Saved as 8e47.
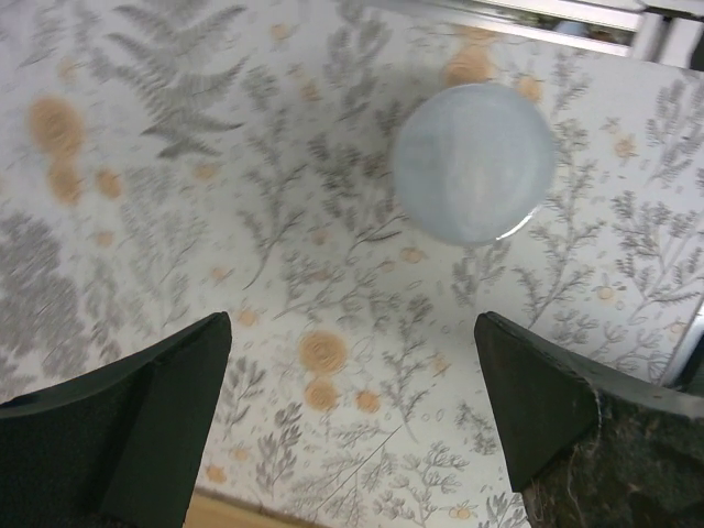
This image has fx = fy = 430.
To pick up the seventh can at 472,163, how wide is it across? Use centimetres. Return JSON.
{"answer_cm": 7.4}
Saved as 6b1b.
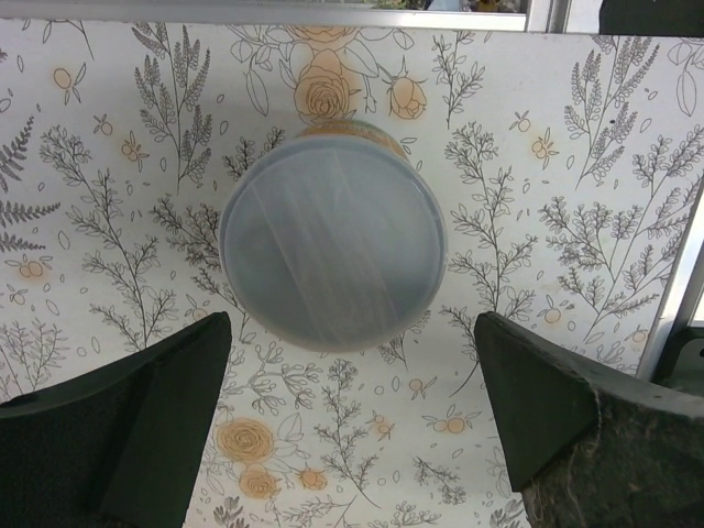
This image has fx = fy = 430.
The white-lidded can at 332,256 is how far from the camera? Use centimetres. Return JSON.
{"answer_cm": 13.9}
